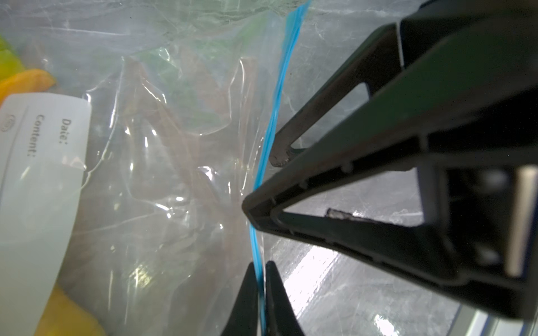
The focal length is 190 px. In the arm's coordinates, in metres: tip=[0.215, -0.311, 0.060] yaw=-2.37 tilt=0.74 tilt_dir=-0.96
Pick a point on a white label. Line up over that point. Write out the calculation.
White label: at (43, 120)
Where the gripper would land: (255, 254)
Offset right in the image: about -0.118 m
Offset up in the image: about 0.072 m
Image right, in the arm's axes = (cos(yaw), sin(yaw)) = (cos(-2.37), sin(-2.37)) = (-0.717, -0.697)
Image up, in the arm's axes = (-sin(yaw), cos(yaw)) = (0.697, -0.717)
Move = offset right * image right + offset up * image up = -0.118 * (-0.717, -0.697) + 0.072 * (0.697, -0.717) = (0.135, 0.031) m
Goal = tip + move = (0.215, -0.311) + (0.135, 0.031) = (0.350, -0.280) m
Distance to move = sqrt(0.135^2 + 0.031^2) = 0.139 m
Lined up before the move (within 0.02 m)? 0.139 >= 0.02, so no
